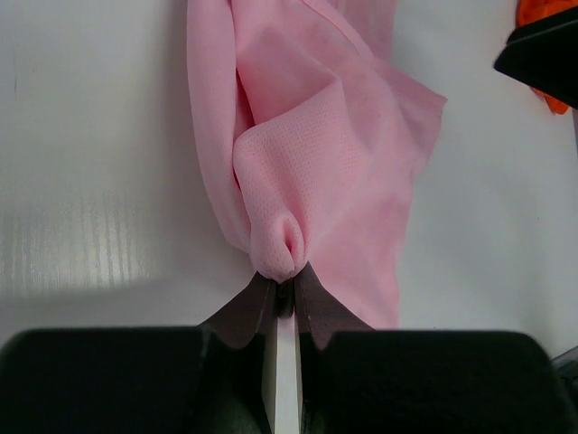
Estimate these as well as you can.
Quick sanity check: the spot at (91, 90) more than 0.09 metres out from the camera? Format: JSON
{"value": true}
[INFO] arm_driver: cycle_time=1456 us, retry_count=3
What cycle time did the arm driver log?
1456 us
is the spot at (289, 81) nearer to camera compared to the spot at (552, 238)
Format: JSON
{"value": true}
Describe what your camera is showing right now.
Black gripper fingers are pinching a crumpled pink cloth over a plain whitish-grey surface, with a bit of something orange and a dark object at the upper right.
Quick sanity check: the pink cloth @ (287, 258) more than 0.28 metres out from the camera? Format: JSON
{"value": false}
Which object has the greater depth, the spot at (176, 42) or the spot at (71, 114)? Format: JSON
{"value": "spot at (176, 42)"}
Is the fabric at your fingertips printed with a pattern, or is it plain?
Plain, with no printed pattern
